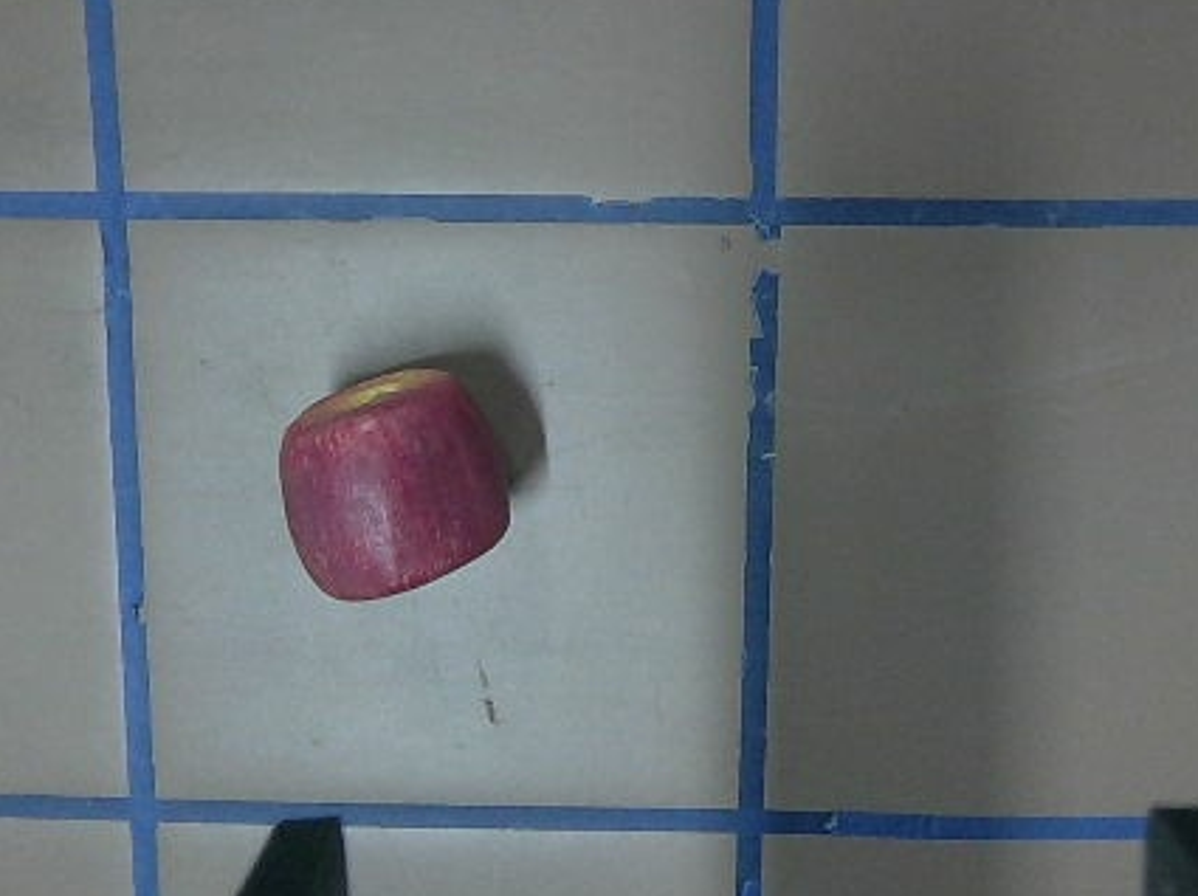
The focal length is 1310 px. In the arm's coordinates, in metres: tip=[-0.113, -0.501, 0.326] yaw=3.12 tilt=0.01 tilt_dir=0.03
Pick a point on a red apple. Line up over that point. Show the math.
Red apple: at (393, 491)
Going straight down, the gripper lands at: (687, 424)
Error right in the picture ≈ -0.100 m
Error up in the picture ≈ -0.013 m
Picture right, in the arm's axes = (cos(yaw), sin(yaw)) = (cos(3.12), sin(3.12)) = (-1.000, 0.022)
Picture up, in the arm's axes = (-sin(yaw), cos(yaw)) = (-0.022, -1.000)
Move = error right × picture right + error up × picture up = -0.100 × (-1.000, 0.022) + (-0.013) × (-0.022, -1.000) = (0.100, 0.011) m
Goal = tip + move = (-0.113, -0.501) + (0.100, 0.011) = (-0.013, -0.490) m
Distance to move = √(0.100² + 0.011²) = 0.101 m
Lined up already (within 0.02 m)? 0.101 ≥ 0.02, so no
